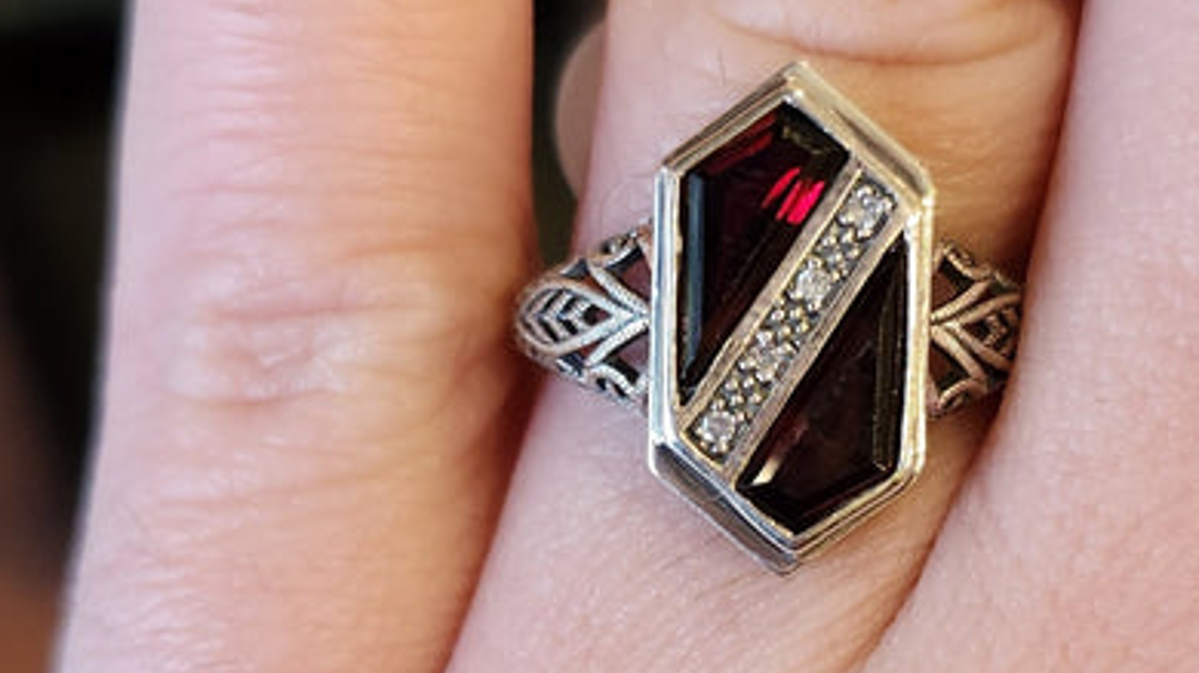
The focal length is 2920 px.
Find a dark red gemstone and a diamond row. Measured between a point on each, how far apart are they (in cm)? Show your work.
Dark red gemstone: at (840, 413), depth ≈ 11.2 cm
Diamond row: at (791, 321), depth ≈ 11.1 cm
Gap across the image ≈ 0.4 cm
Depth gap = 11.2 - 11.1 = 0.1 cm
Total distance = sqrt(gap across the image^2 + depth gap^2) = sqrt(0.4^2 + 0.1^2) = 0.4 cm
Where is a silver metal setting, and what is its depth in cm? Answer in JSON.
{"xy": [782, 324], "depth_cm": 11.2}
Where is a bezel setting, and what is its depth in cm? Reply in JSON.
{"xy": [791, 318], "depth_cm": 11.1}
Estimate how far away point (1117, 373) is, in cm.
11.1
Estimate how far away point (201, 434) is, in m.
0.12
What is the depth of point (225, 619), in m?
0.12
